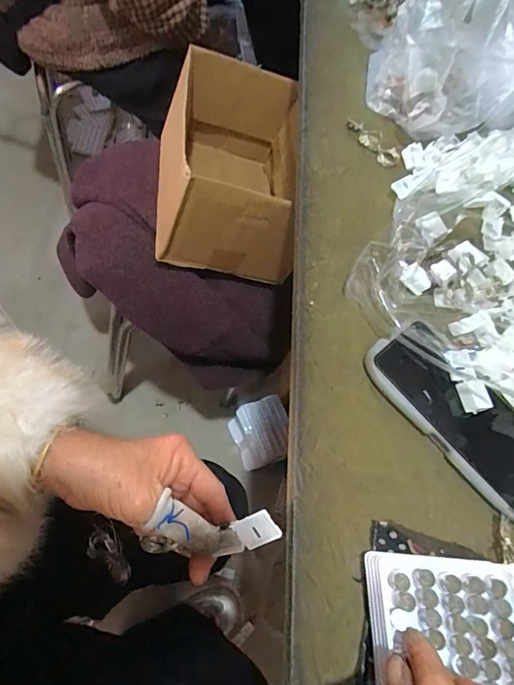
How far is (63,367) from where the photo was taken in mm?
305

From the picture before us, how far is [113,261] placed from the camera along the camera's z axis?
58.9 centimetres

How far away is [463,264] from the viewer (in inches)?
17.46

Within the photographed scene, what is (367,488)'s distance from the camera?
14.11 inches

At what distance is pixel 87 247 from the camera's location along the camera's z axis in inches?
23.87

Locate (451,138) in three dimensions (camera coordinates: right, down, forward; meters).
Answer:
(0.210, -0.230, 0.550)

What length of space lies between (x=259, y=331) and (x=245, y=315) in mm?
32

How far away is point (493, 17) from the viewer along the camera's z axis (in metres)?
0.476

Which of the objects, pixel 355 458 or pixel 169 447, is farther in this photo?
pixel 355 458

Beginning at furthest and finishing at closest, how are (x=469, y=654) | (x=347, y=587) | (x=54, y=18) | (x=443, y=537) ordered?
(x=54, y=18) > (x=443, y=537) > (x=347, y=587) > (x=469, y=654)

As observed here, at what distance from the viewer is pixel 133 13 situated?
25.74 inches

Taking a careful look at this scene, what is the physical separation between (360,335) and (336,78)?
358mm

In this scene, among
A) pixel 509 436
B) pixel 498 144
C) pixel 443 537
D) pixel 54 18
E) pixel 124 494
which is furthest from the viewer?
pixel 54 18

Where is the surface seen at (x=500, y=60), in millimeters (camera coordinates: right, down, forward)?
(240, -289, 510)

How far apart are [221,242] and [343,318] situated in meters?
0.218

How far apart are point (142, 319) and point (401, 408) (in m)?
0.369

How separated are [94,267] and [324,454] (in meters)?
0.421

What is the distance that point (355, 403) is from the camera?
388mm

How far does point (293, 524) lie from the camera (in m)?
0.328

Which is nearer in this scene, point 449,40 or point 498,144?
point 449,40

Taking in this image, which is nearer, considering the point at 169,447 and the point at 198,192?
the point at 169,447

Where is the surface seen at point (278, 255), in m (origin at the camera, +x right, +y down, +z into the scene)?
(0.018, -0.115, 0.601)

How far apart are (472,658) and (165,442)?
233mm
